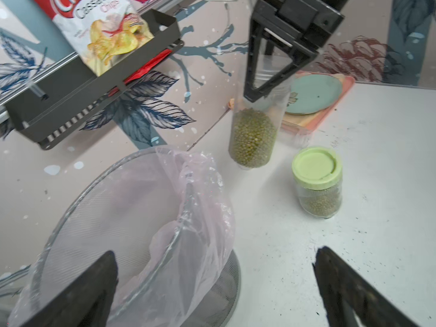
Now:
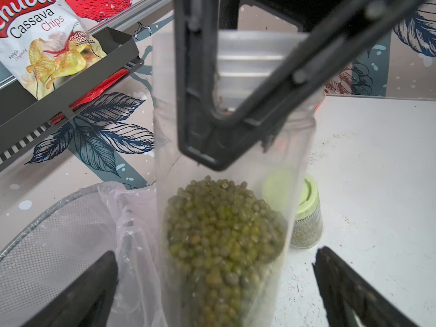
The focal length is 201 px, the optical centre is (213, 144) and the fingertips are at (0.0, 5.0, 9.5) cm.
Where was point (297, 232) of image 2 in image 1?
[318, 203]
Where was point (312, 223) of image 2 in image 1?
[332, 195]
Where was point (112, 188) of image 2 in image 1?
[170, 149]
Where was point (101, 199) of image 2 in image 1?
[157, 159]
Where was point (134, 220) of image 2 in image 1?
[192, 173]
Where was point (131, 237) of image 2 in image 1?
[192, 185]
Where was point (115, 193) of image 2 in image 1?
[174, 153]
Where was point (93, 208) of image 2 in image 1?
[148, 167]
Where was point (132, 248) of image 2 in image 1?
[193, 192]
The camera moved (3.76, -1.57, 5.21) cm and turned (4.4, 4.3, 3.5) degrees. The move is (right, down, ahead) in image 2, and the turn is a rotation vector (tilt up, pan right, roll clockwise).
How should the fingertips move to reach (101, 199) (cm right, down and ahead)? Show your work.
Match in image 1: (157, 159)
Lens distortion: small
Without the rotation = (157, 159) rotated by (-4.4, -4.3, -3.5) degrees = (141, 179)
Shift in x = 141 - 101 = 40 px
Pixels from centre = 141 - 213 = -72 px
Depth = (focal length * move right - pixels from centre * move ahead) / shift = (201 * 3.76 - (-72) * 5.21) / 40 = (755.76 - (-375.12)) / 40 = 1130.88 / 40 = 28.3 cm
Right of the camera ≈ -15.9 cm
Down from the camera ≈ 7.3 cm
Offset = (right, down, depth) - fingertips = (-15.9, 7.3, 28.3) - (0.0, 5.0, 9.5) = (-15.9, 2.3, 18.8) cm
Between the fingers? no
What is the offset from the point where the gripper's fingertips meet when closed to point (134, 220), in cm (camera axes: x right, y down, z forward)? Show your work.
Match in image 1: (192, 173)
Lens distortion: small
Without the rotation = (192, 173) rotated by (-4.4, -4.3, -3.5) degrees = (179, 191)
Shift in x = 179 - 134 = 45 px
Pixels from centre = 179 - 213 = -34 px
Depth = (focal length * move right - pixels from centre * move ahead) / shift = (201 * 3.76 - (-34) * 5.21) / 45 = (755.76 - (-177.14)) / 45 = 932.9 / 45 = 20.7 cm
Right of the camera ≈ -8.2 cm
Down from the camera ≈ 7.4 cm
Offset = (right, down, depth) - fingertips = (-8.2, 7.4, 20.7) - (0.0, 5.0, 9.5) = (-8.2, 2.4, 11.2) cm
Between the fingers? no
